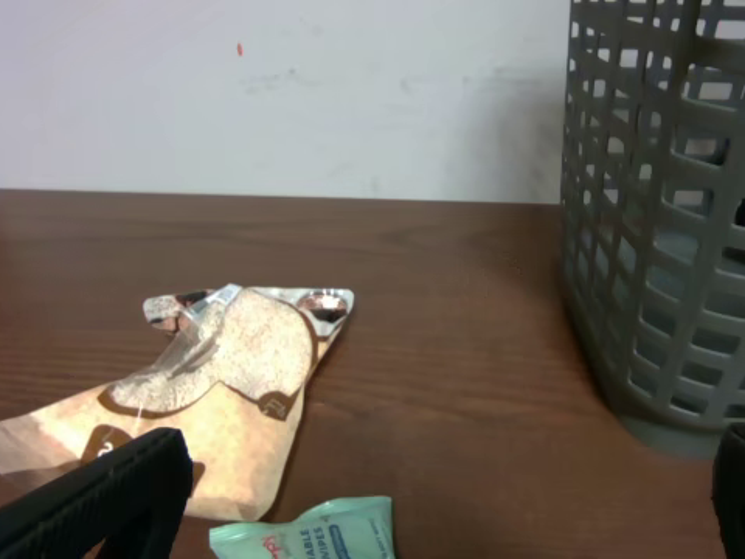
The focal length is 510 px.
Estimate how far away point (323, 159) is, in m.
0.591
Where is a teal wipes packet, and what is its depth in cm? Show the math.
Pixel: (342, 530)
Edges: (214, 527), (390, 527)
Size in the image = 390 - 214 = 176 px
Actual size ≈ 8.1 cm
Distance = focal length × actual size / size in the image = 510 × 8.1 / 176 = 23.5 cm
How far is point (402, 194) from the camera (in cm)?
61.4
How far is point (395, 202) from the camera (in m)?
0.611
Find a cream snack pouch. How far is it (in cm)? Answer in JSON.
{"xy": [218, 390], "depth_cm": 30.9}
